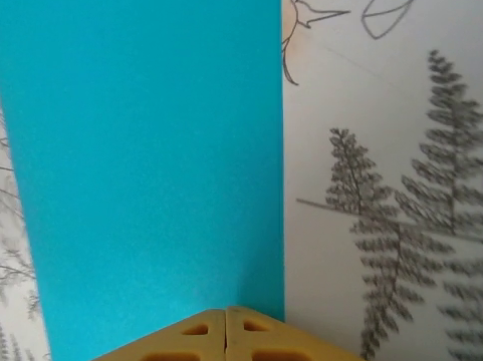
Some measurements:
[request] What vertical correction in the tool frame aligns the tool tip with the paper at pixel (143, 145)? Measure in meters. Format: JSON Use signs: + is down.
[reply] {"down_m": -0.037}
[request] is the gripper right of the paper at pixel (143, 145)
Format: JSON
[reply] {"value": true}
[request] Approach-axis distance from fingertips to the paper at pixel (143, 145), please. Measure in meters. Format: JSON
[reply] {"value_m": 0.025}
